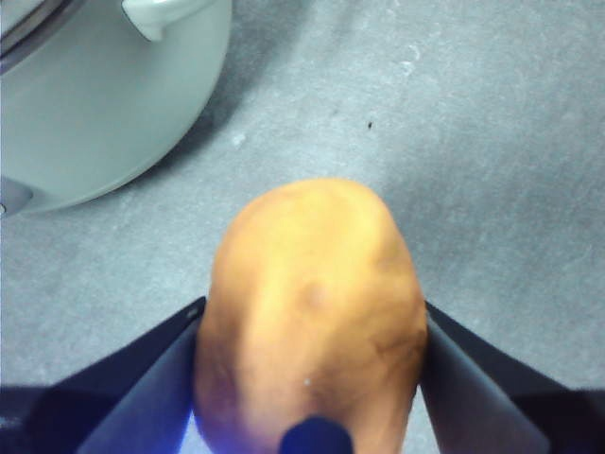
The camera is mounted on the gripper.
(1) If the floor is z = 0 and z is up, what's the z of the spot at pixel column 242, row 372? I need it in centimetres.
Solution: 17.5 centimetres
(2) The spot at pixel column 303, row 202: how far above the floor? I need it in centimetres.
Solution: 16.5 centimetres
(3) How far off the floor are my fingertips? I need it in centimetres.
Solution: 12.8 centimetres
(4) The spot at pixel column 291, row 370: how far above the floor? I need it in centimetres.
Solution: 17.8 centimetres
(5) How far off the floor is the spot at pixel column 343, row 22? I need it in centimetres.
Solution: 0.0 centimetres
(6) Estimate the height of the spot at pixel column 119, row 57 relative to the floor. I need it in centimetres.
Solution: 10.6 centimetres
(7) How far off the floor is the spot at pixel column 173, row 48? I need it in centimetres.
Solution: 8.6 centimetres
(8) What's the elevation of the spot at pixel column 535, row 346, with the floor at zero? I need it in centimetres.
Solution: 0.0 centimetres
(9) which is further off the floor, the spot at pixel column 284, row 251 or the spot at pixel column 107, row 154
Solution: the spot at pixel column 284, row 251
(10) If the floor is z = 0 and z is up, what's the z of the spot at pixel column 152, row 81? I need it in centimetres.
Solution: 8.2 centimetres
